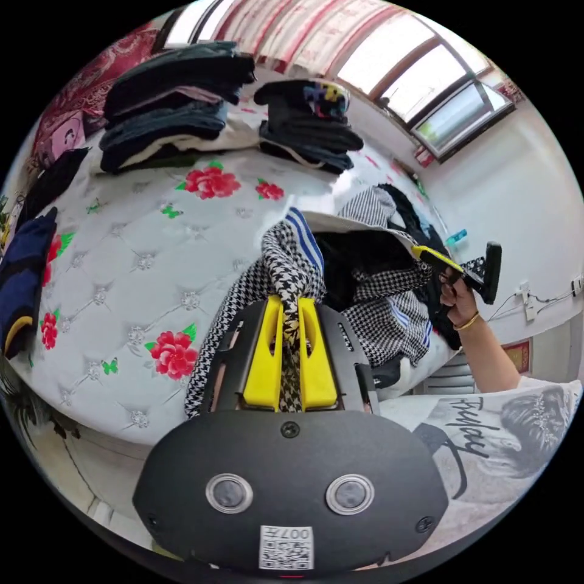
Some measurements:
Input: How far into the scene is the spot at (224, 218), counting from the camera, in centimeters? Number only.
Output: 34.1
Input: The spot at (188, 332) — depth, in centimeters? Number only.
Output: 26.7
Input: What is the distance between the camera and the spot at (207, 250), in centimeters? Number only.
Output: 31.2
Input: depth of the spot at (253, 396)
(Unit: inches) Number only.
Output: 2.4
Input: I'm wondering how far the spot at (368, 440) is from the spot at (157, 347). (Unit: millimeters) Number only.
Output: 329
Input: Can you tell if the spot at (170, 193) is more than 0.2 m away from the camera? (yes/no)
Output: Yes.
